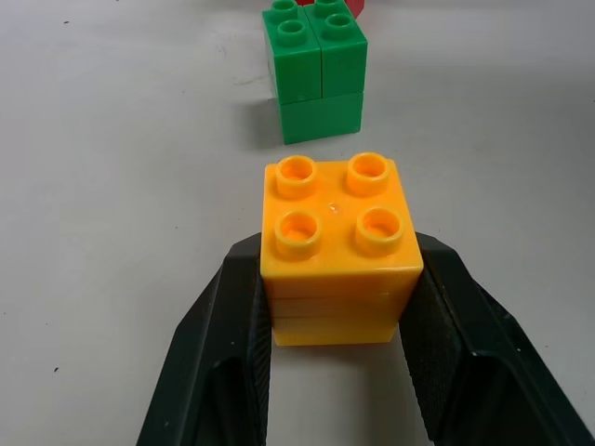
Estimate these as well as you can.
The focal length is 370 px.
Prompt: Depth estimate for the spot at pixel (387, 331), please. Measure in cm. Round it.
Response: approx. 9 cm

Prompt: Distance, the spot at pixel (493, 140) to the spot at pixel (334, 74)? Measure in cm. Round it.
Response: approx. 6 cm

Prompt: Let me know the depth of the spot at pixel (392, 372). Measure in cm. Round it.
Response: approx. 9 cm

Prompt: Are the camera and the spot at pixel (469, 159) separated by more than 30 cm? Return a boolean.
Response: false

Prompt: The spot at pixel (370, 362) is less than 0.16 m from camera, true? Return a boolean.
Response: true

